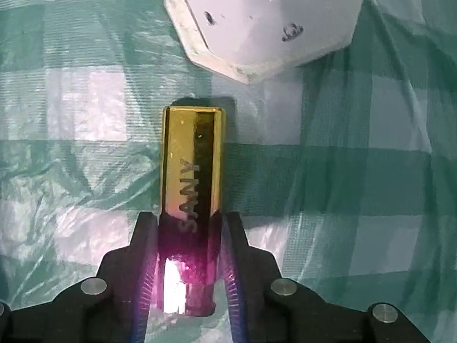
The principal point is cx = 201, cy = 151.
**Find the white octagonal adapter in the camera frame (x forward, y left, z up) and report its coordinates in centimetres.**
(10.2, -2.3, 4.4)

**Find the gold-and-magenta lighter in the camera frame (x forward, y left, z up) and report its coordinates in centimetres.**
(11.4, 0.0, -3.2)

